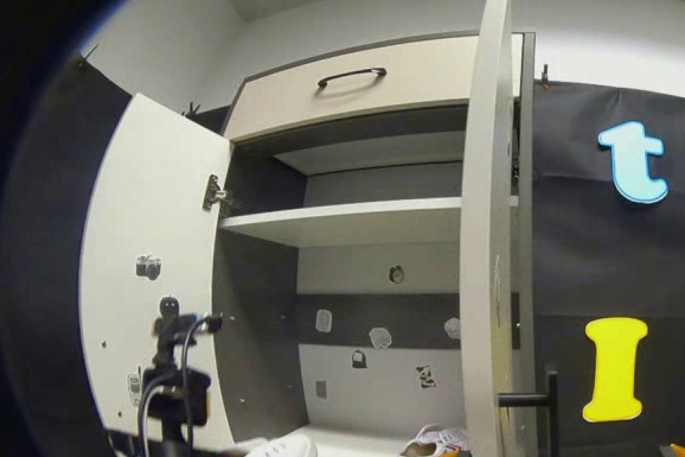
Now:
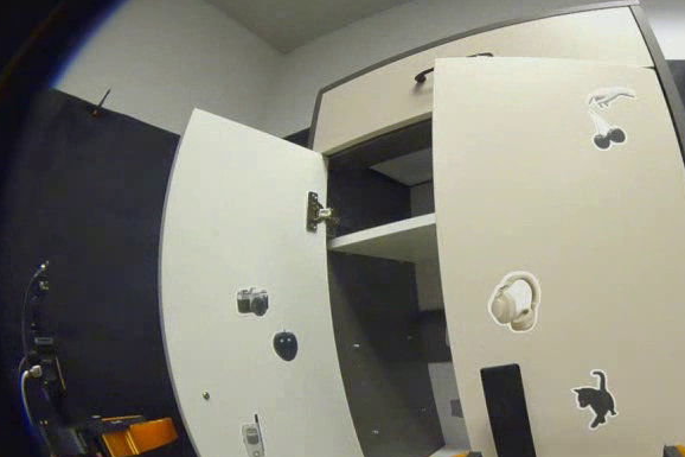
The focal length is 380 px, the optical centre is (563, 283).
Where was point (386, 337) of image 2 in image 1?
[258, 315]
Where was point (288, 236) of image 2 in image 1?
[186, 212]
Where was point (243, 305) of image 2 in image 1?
[140, 269]
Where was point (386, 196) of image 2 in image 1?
[283, 183]
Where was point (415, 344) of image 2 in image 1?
[288, 324]
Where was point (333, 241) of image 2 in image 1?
[224, 221]
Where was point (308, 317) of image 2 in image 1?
[192, 286]
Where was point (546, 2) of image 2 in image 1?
hidden
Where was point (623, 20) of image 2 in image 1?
[513, 48]
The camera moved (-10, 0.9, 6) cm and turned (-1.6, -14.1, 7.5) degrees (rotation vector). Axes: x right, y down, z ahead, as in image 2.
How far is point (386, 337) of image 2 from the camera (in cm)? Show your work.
Same point in image 1: (258, 315)
Lens distortion: too large to triangulate
Depth by eye ≈ 60.1 cm
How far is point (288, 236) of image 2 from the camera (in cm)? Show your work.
Same point in image 1: (186, 212)
Lens distortion: too large to triangulate
Depth by eye ≈ 38.9 cm
